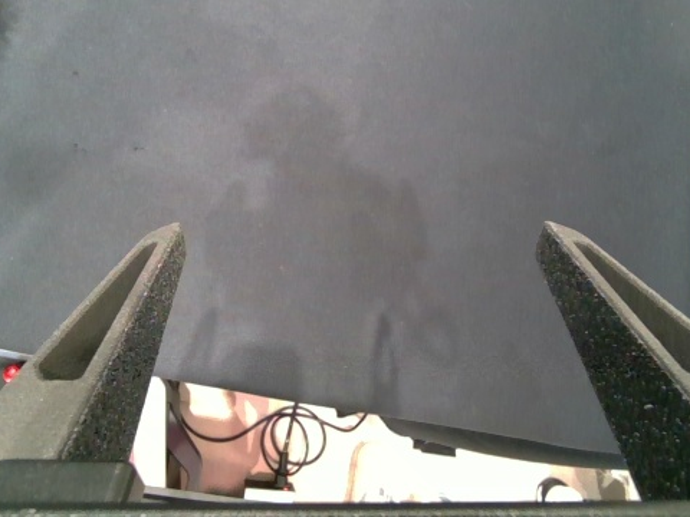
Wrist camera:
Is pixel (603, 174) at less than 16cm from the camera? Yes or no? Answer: no
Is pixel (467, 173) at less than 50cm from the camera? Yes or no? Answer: yes
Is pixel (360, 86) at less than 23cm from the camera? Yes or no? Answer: no
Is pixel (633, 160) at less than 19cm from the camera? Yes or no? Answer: no
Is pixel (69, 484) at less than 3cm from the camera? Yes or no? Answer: no
